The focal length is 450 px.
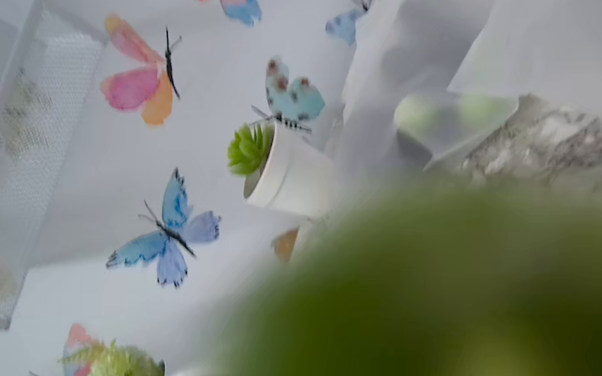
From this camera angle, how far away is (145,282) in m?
0.607

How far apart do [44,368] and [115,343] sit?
0.076m

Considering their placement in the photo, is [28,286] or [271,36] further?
[271,36]

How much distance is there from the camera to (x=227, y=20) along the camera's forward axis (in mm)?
645

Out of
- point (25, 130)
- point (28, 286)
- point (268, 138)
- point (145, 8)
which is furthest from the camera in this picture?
point (145, 8)

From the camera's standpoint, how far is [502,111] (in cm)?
26.3

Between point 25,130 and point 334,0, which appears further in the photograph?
point 334,0

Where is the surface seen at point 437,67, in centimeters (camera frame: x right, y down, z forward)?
(10.2, -8.1, 32.9)

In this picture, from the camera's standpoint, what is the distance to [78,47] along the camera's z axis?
45.5 cm

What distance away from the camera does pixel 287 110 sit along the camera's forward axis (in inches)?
26.27

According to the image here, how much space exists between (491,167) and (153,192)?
1.475 feet

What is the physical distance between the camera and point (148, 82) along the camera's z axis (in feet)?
2.024

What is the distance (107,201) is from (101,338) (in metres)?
0.158

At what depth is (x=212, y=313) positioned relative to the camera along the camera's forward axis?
628mm

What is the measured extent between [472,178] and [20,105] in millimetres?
370

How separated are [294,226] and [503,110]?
43.3 centimetres

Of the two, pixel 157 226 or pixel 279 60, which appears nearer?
pixel 157 226

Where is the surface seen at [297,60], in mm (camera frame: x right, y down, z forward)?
(3, -162, 671)

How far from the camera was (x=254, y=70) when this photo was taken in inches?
25.76

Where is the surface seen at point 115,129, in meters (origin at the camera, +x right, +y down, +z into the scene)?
(-0.215, -0.059, 0.605)

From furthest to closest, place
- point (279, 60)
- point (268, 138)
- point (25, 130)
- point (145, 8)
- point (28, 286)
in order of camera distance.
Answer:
point (279, 60), point (145, 8), point (28, 286), point (268, 138), point (25, 130)

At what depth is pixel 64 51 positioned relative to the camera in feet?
1.471
